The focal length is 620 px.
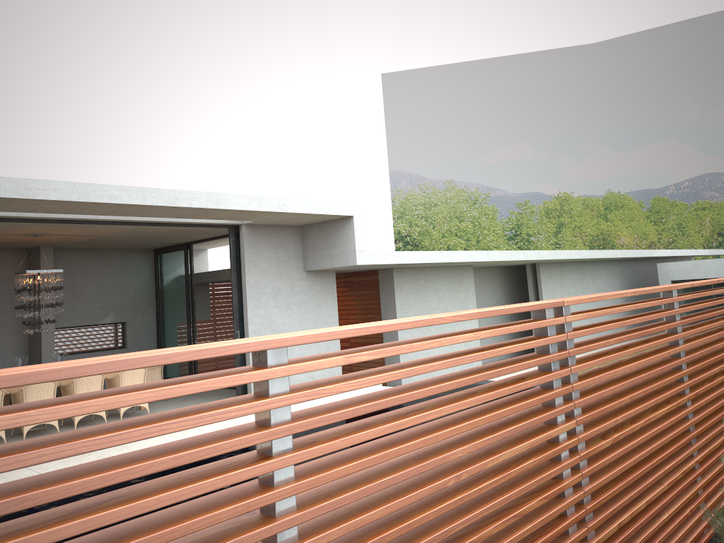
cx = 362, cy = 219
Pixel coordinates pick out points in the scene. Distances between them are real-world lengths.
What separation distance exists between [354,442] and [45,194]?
7010 millimetres

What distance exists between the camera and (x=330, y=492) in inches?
79.0

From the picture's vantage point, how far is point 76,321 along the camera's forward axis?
13933 millimetres

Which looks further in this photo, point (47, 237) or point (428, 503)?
point (47, 237)

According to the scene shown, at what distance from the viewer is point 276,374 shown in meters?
1.84

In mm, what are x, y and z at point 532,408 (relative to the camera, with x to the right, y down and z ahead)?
(839, 934, 3084)

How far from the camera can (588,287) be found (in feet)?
72.1

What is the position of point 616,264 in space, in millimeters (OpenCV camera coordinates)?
(9810, 1760, 24047)

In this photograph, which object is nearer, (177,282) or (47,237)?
(47,237)

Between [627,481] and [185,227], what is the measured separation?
9478 millimetres

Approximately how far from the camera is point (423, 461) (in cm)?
229

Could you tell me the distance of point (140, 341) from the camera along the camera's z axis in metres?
14.9

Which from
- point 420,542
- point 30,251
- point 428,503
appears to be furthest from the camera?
point 30,251

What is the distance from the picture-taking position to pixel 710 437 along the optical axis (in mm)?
4590

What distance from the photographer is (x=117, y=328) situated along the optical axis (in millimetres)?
14730

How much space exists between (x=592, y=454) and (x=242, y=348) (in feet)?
7.41

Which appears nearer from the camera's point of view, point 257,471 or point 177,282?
point 257,471

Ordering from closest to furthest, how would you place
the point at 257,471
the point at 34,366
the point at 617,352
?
the point at 34,366, the point at 257,471, the point at 617,352

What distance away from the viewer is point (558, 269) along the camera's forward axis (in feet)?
67.3

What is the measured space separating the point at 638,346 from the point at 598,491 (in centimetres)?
98

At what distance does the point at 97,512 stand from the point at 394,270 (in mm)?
13246

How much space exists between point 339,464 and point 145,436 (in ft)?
2.34

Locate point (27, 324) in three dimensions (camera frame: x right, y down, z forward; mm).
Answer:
(-5749, 1821, 10752)
